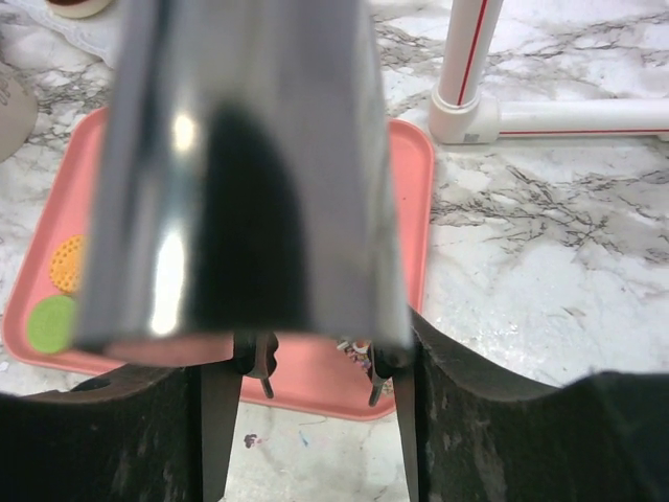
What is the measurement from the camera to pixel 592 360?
263mm

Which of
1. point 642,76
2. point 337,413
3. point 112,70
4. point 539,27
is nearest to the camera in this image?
point 337,413

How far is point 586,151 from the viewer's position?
307mm

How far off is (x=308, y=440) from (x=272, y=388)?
4.2cm

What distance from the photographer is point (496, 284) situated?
0.934 ft

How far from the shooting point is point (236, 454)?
0.887ft

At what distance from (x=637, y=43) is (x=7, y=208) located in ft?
1.795

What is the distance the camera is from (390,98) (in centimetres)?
34.1

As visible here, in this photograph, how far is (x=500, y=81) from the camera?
13.16 inches

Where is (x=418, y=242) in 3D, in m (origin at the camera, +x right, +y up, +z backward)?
(0.058, 0.009, -0.295)

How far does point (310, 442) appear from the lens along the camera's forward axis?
0.878ft

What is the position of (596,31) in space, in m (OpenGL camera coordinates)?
(0.216, 0.186, -0.338)

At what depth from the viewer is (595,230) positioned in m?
0.288

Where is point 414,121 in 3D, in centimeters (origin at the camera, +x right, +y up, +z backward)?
(6.2, 10.7, -33.2)

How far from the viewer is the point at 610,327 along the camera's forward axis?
0.268m

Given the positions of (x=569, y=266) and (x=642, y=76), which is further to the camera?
(x=642, y=76)

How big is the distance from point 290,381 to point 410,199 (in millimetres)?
157

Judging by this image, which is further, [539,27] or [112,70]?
[112,70]

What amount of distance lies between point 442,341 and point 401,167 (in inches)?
9.23

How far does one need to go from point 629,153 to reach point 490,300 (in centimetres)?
15.7

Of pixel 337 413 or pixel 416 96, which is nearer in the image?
pixel 337 413

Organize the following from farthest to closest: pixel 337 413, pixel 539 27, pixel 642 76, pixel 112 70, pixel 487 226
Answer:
1. pixel 112 70
2. pixel 539 27
3. pixel 642 76
4. pixel 487 226
5. pixel 337 413

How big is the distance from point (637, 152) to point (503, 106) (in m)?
0.108
